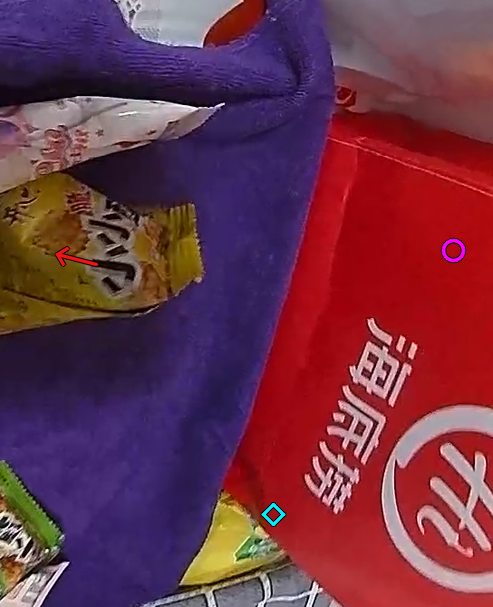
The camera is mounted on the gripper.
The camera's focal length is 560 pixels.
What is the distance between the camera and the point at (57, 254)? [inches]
5.8 inches
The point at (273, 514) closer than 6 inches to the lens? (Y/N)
N
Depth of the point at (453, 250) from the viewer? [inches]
7.6 inches
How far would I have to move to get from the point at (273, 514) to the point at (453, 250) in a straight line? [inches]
6.9 inches
